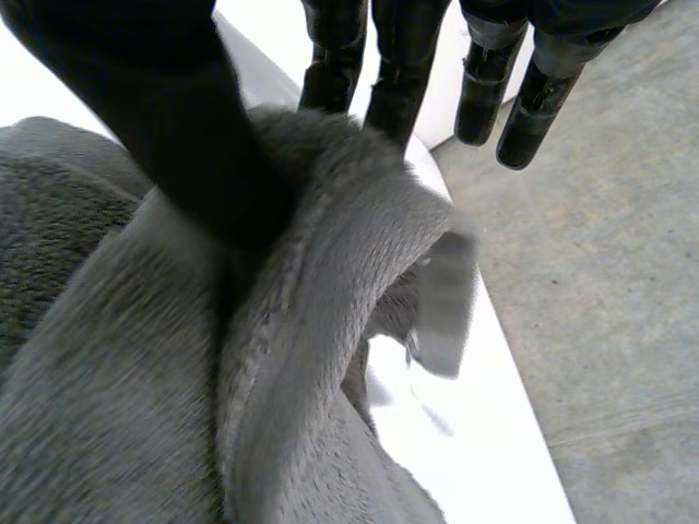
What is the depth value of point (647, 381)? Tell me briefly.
From the viewpoint of this photo, point (647, 381) is 0.538 m away.
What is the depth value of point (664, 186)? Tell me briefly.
From the viewpoint of this photo, point (664, 186) is 0.603 m away.
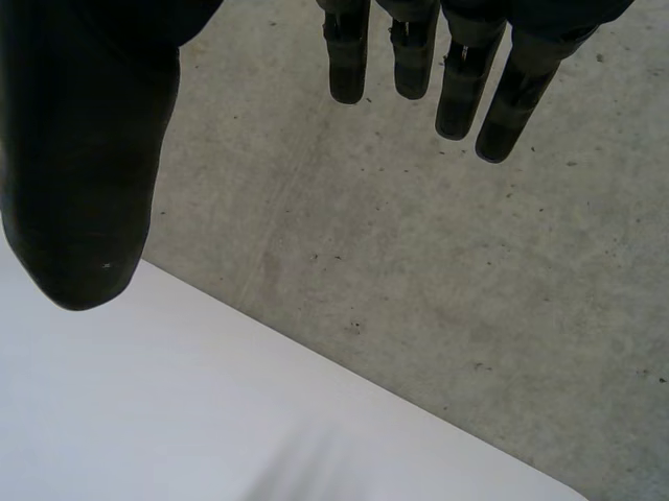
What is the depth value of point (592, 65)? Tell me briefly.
From the viewpoint of this photo, point (592, 65) is 0.586 m away.
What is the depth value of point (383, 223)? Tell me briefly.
From the viewpoint of this photo, point (383, 223) is 0.678 m away.
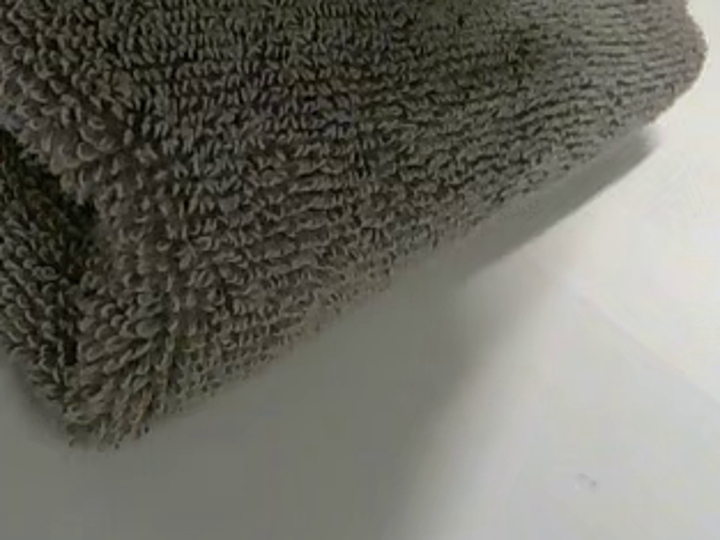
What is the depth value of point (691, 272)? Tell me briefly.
From the viewpoint of this photo, point (691, 272) is 0.332 m away.
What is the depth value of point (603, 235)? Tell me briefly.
From the viewpoint of this photo, point (603, 235) is 0.325 m away.
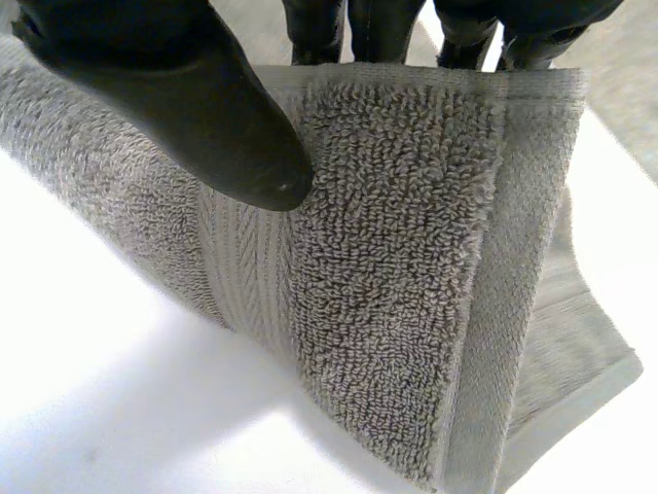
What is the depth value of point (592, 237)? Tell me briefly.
From the viewpoint of this photo, point (592, 237) is 0.446 m away.
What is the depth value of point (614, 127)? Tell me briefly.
From the viewpoint of this photo, point (614, 127) is 0.600 m away.
